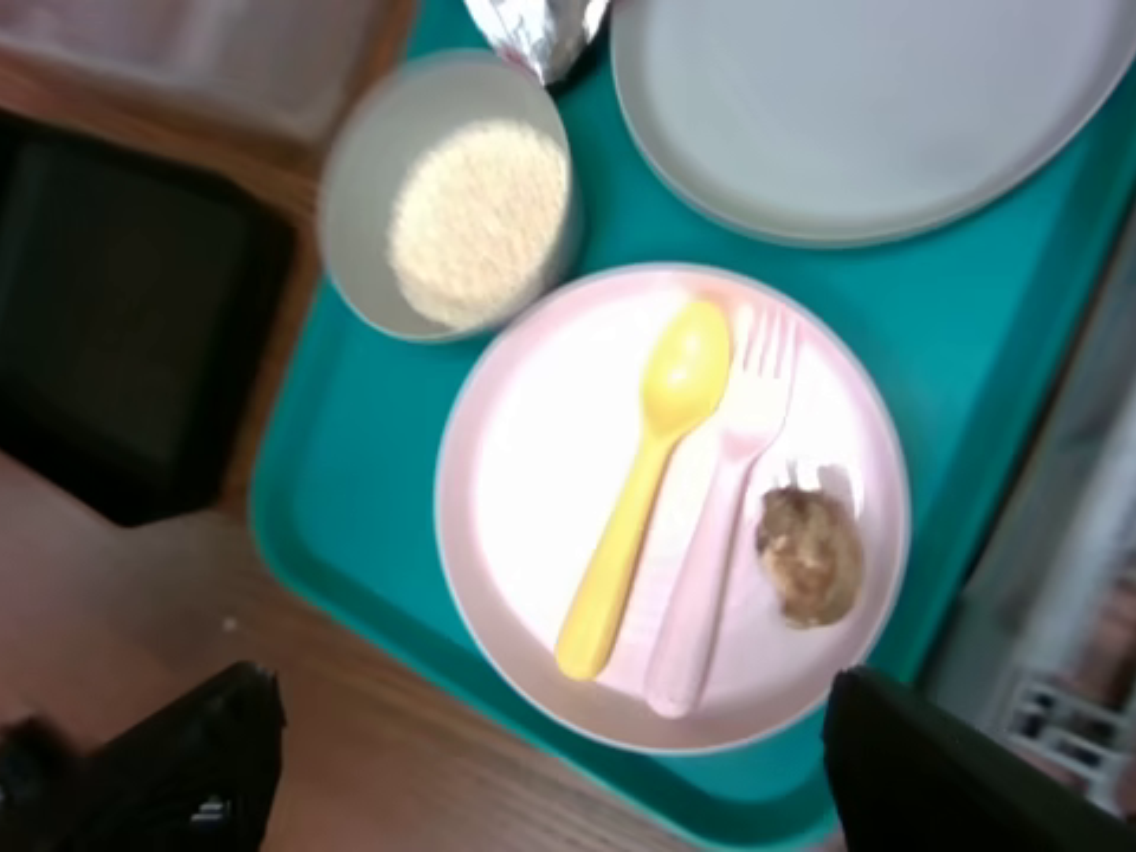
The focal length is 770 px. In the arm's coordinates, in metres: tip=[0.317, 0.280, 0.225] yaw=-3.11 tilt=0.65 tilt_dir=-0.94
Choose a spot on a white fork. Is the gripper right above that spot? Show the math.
White fork: at (756, 403)
Going straight down, the gripper lands at: (772, 567)
Error right in the picture ≈ -0.007 m
Error up in the picture ≈ 0.062 m
Picture right, in the arm's axes = (cos(yaw), sin(yaw)) = (cos(-3.11), sin(-3.11)) = (-1.000, -0.032)
Picture up, in the arm's axes = (-sin(yaw), cos(yaw)) = (0.032, -1.000)
Move = error right × picture right + error up × picture up = -0.007 × (-1.000, -0.032) + 0.062 × (0.032, -1.000) = (0.009, -0.062) m
New position = tip + move = (0.317, 0.280) + (0.009, -0.062) = (0.326, 0.218) m
Distance to move = √(0.009² + (-0.062)²) = 0.063 m
Lined up (within 0.02 m)? 0.063 ≥ 0.02, so no
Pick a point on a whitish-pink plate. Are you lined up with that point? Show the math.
Whitish-pink plate: at (545, 422)
Going straight down, the gripper lands at: (772, 567)
Error right in the picture ≈ -0.096 m
Error up in the picture ≈ 0.058 m
Picture right, in the arm's axes = (cos(yaw), sin(yaw)) = (cos(-3.11), sin(-3.11)) = (-1.000, -0.032)
Picture up, in the arm's axes = (-sin(yaw), cos(yaw)) = (0.032, -1.000)
Move = error right × picture right + error up × picture up = -0.096 × (-1.000, -0.032) + 0.058 × (0.032, -1.000) = (0.098, -0.055) m
New position = tip + move = (0.317, 0.280) + (0.098, -0.055) = (0.415, 0.225) m
Distance to move = √(0.098² + (-0.055)²) = 0.112 m
Lined up (within 0.02 m)? 0.112 ≥ 0.02, so no
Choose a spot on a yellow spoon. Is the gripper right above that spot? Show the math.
Yellow spoon: at (692, 351)
Going straight down, the gripper lands at: (772, 567)
Error right in the picture ≈ -0.029 m
Error up in the picture ≈ 0.083 m
Picture right, in the arm's axes = (cos(yaw), sin(yaw)) = (cos(-3.11), sin(-3.11)) = (-1.000, -0.032)
Picture up, in the arm's axes = (-sin(yaw), cos(yaw)) = (0.032, -1.000)
Move = error right × picture right + error up × picture up = -0.029 × (-1.000, -0.032) + 0.083 × (0.032, -1.000) = (0.032, -0.082) m
New position = tip + move = (0.317, 0.280) + (0.032, -0.082) = (0.349, 0.198) m
Distance to move = √(0.032² + (-0.082)²) = 0.088 m
Lined up (within 0.02 m)? 0.088 ≥ 0.02, so no
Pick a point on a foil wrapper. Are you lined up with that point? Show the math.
Foil wrapper: at (536, 43)
Going straight down, the gripper lands at: (772, 567)
Error right in the picture ≈ -0.093 m
Error up in the picture ≈ 0.219 m
Picture right, in the arm's axes = (cos(yaw), sin(yaw)) = (cos(-3.11), sin(-3.11)) = (-1.000, -0.032)
Picture up, in the arm's axes = (-sin(yaw), cos(yaw)) = (0.032, -1.000)
Move = error right × picture right + error up × picture up = -0.093 × (-1.000, -0.032) + 0.219 × (0.032, -1.000) = (0.100, -0.216) m
New position = tip + move = (0.317, 0.280) + (0.100, -0.216) = (0.417, 0.064) m
Distance to move = √(0.100² + (-0.216)²) = 0.238 m
Lined up (within 0.02 m)? 0.238 ≥ 0.02, so no
